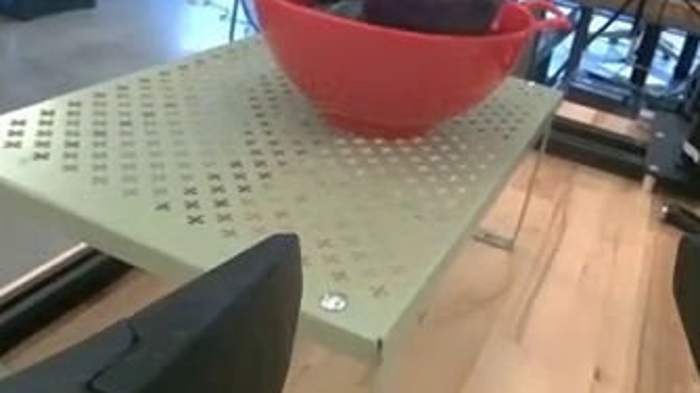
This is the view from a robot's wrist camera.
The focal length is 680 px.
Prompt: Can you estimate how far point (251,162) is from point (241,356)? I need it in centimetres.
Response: Roughly 24.4 cm

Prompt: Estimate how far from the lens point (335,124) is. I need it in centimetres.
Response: Roughly 37.0 cm

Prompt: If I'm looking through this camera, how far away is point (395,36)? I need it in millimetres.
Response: Roughly 288 mm

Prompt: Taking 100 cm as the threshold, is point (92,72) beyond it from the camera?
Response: Yes

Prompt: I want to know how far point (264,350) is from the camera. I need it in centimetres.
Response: Roughly 9.1 cm

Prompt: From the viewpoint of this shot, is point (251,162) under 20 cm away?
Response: No

